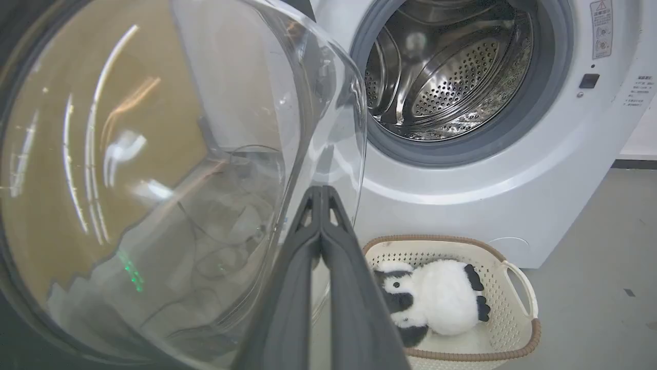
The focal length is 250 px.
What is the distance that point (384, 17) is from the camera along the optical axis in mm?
356

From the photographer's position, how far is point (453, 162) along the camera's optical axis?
1.581 ft

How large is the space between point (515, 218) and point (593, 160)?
0.168 meters

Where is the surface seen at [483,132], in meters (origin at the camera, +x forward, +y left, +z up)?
(0.468, -0.297, 0.084)

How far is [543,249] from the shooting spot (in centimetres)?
55.7

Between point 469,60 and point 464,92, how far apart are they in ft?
0.268

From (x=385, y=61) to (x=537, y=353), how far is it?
0.781m

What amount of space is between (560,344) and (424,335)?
0.959 ft

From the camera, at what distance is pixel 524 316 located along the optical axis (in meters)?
0.412

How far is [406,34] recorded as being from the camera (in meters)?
0.687

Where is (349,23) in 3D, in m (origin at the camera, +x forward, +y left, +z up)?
(0.371, -0.035, 0.229)

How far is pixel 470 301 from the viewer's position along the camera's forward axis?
1.552ft

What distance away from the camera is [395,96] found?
0.787 m

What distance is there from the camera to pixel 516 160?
1.496ft

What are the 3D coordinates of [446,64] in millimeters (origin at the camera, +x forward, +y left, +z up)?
(697, -339, 317)

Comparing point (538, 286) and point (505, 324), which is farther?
point (538, 286)

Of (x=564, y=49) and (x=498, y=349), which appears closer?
(x=564, y=49)

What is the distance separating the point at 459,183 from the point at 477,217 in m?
0.091

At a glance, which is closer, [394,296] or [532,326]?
[532,326]

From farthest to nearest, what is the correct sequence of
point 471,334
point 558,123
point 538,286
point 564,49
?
point 538,286 > point 471,334 > point 558,123 > point 564,49

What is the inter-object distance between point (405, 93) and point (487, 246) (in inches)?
19.27

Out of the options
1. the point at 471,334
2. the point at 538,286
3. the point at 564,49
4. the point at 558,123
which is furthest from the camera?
the point at 538,286

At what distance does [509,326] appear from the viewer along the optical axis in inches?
17.14
